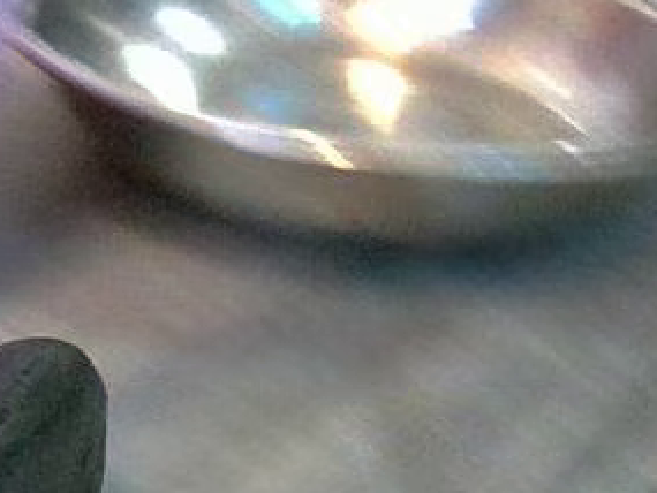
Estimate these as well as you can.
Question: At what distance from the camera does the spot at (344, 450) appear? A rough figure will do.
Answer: 5 inches

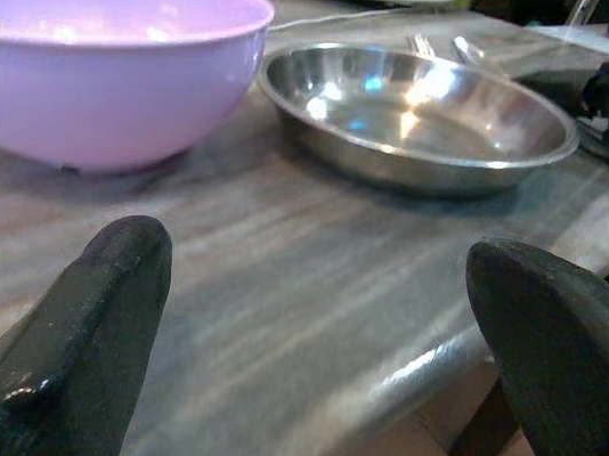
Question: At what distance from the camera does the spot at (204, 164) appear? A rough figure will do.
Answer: 8 inches

